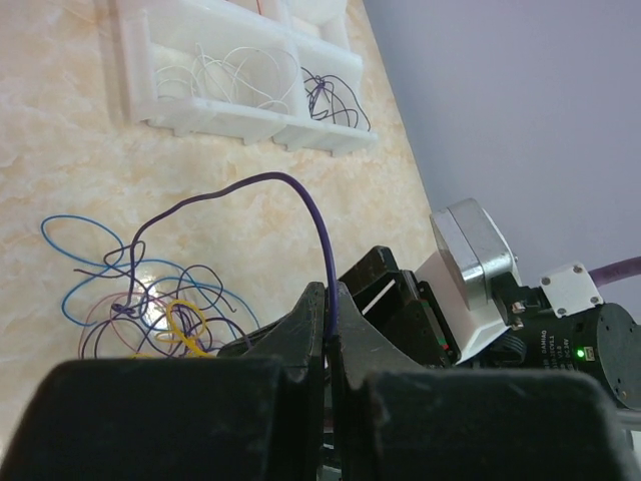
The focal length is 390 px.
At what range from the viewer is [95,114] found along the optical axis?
0.380 meters

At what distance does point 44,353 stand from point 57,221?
0.365 feet

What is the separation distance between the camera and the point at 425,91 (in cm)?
80.2

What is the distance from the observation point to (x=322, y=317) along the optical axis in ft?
0.346

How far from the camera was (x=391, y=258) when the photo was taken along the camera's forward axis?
0.230m

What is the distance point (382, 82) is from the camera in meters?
0.758

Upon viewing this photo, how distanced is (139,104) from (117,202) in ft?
0.323

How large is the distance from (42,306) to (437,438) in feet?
1.252

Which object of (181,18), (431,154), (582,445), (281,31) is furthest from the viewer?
(431,154)

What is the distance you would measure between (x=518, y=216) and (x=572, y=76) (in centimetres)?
24.9

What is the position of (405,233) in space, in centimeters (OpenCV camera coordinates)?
(14.3, -1.3, 70.5)

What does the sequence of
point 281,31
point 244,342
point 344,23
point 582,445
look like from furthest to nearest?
point 344,23
point 281,31
point 244,342
point 582,445

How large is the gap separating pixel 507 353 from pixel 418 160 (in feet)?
2.205

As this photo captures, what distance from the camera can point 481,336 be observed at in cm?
19.5

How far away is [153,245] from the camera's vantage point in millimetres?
394

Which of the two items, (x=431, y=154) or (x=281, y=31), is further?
(x=431, y=154)

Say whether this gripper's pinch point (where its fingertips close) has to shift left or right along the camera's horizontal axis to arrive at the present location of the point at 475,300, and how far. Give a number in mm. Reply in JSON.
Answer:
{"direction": "right", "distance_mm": 70}

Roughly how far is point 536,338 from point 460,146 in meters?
0.629

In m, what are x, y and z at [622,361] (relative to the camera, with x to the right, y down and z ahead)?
(0.156, 0.063, 0.203)

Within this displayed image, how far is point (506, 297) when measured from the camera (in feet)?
0.579

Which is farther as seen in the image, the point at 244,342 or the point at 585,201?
the point at 585,201

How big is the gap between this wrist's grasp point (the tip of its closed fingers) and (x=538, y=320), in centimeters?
14.6

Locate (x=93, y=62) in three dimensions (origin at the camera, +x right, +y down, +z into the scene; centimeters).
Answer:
(-23.3, -17.9, 38.9)

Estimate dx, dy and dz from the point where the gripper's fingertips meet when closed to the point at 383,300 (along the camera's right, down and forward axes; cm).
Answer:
(3.4, 1.6, 8.7)

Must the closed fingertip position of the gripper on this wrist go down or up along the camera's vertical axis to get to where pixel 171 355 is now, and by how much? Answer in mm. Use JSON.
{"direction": "down", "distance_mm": 94}

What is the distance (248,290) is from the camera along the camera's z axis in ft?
1.508
